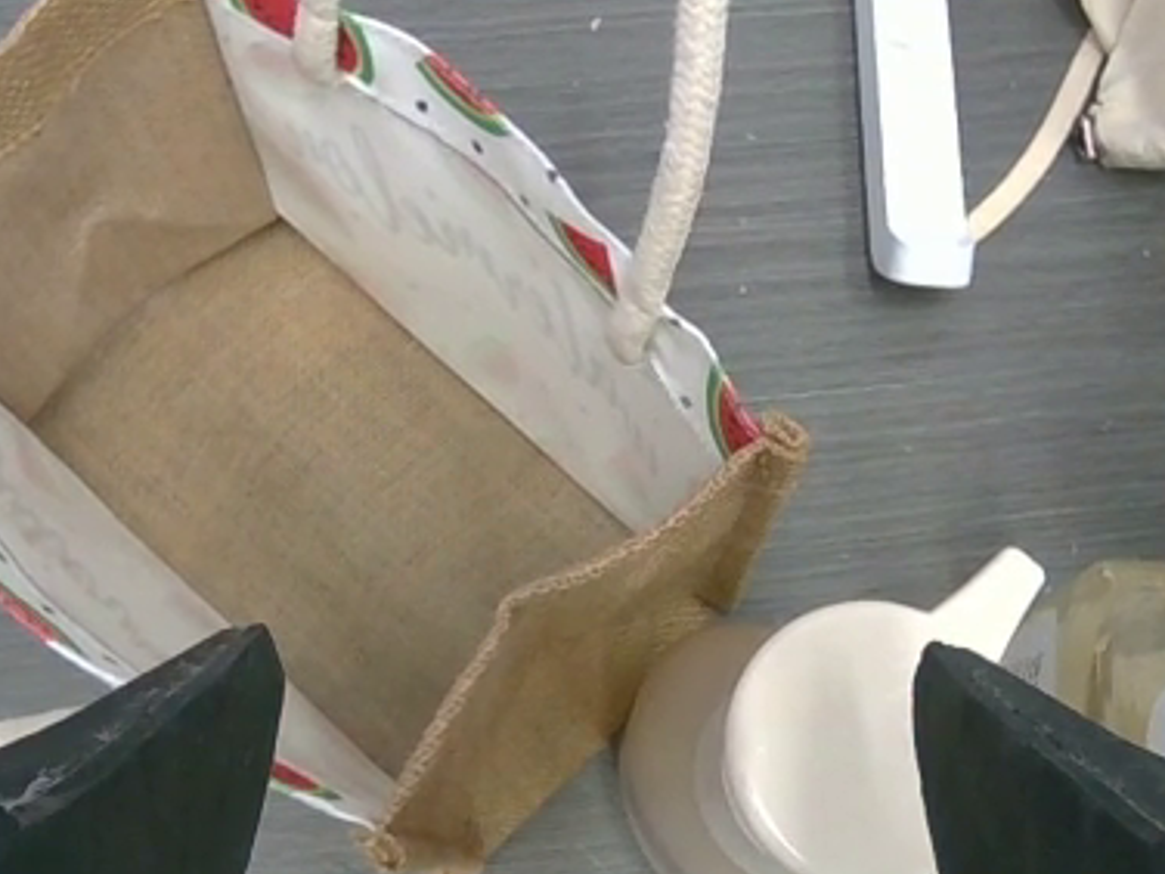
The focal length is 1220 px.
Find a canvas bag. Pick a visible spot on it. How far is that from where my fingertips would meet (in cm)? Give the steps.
Where the fingertips would meet: at (592, 669), depth ≈ 14.9 cm
Canvas bag: at (215, 320), depth ≈ 42.5 cm
Ahead = object depth − fingertip depth = 42.5 − 14.9 = 27.6 cm
Right of the fingertips ≈ -13.6 cm
Down from the fingertips ≈ -9.1 cm
Straight-line distance = √(ahead² + right² + down²) = √(27.6² + (-13.6)² + (-9.1)²) = 32.1 cm
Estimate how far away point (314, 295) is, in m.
0.430
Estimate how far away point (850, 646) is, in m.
0.196
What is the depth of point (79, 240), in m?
0.363
